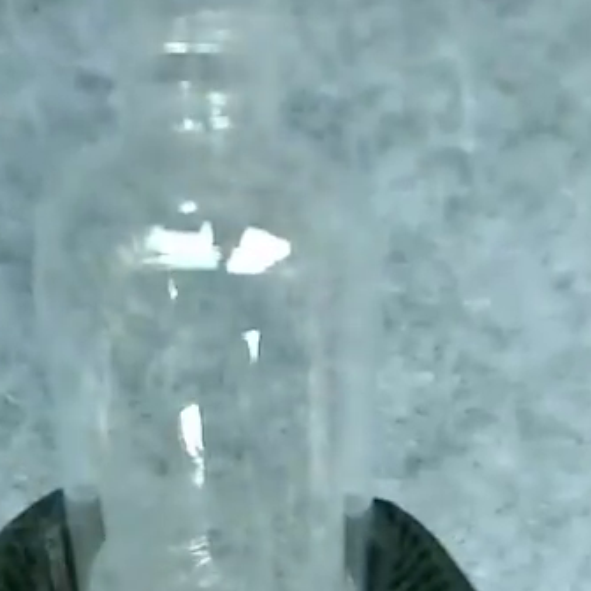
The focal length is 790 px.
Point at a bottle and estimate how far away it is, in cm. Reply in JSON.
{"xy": [204, 255], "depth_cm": 11.3}
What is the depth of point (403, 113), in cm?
11.1
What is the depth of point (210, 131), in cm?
11.1
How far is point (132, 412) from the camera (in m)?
0.12
